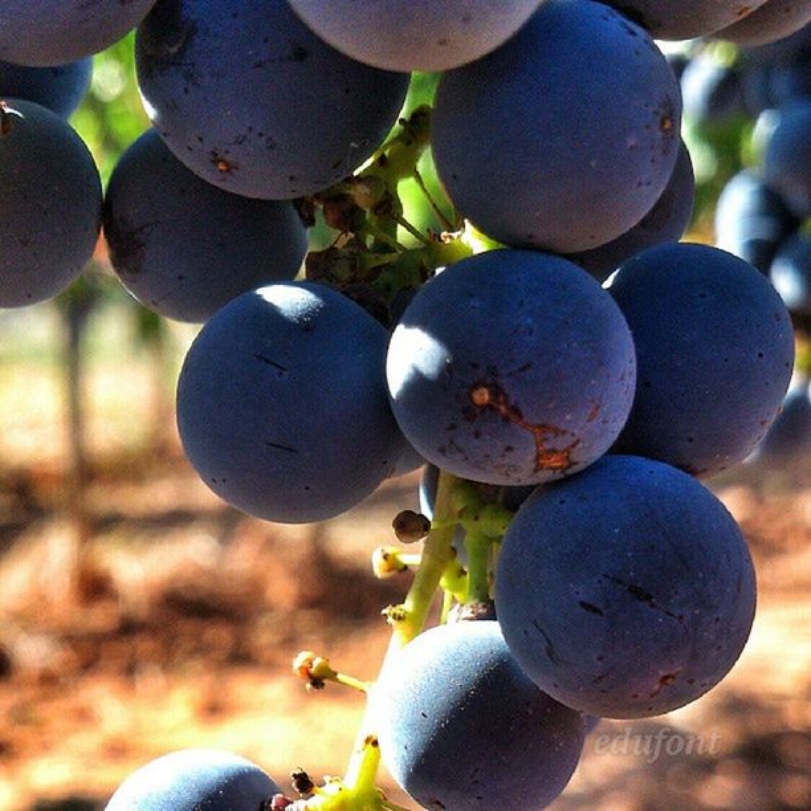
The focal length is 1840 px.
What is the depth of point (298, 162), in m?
0.11
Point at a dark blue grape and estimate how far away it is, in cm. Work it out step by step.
Position in the image: (626, 589)
Opposite edges: (512, 525), (740, 652)
Apparent size = sqrt((740 - 512)^2 + (652 - 525)^2) = 261 px
Physical size ≈ 1.4 cm
Distance = focal length * physical size / apparent size = 1840 * 1.4 / 261 = 9.9 cm
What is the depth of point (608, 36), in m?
0.10
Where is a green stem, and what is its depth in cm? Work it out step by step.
Position in the image: (410, 616)
Opposite edges: (351, 791), (455, 479)
Apparent size = sqrt((455 - 351)^2 + (791 - 479)^2) = 329 px
Physical size ≈ 2.0 cm
Distance = focal length * physical size / apparent size = 1840 * 2.0 / 329 = 11.2 cm
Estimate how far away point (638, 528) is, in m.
0.10
